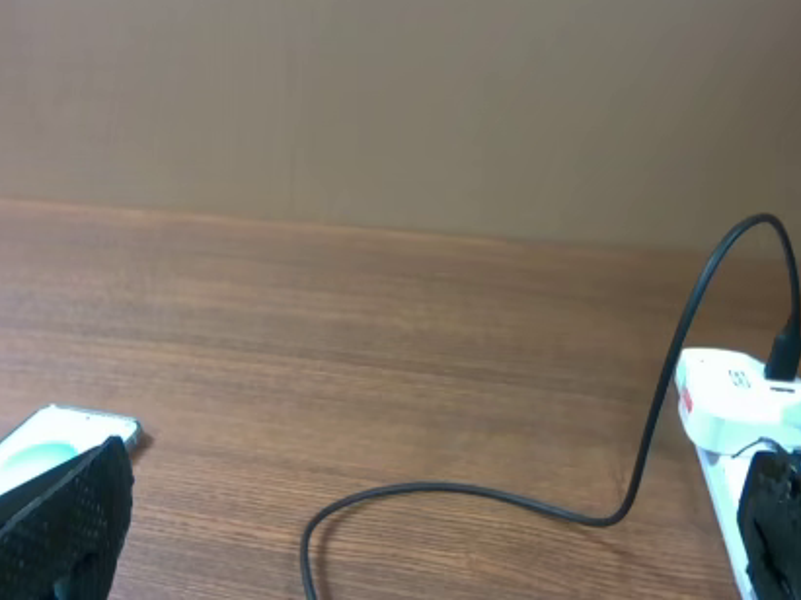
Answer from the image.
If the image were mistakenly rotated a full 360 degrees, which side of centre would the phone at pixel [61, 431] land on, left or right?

left

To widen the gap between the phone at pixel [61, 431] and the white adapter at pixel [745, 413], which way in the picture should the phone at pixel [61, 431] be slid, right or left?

left

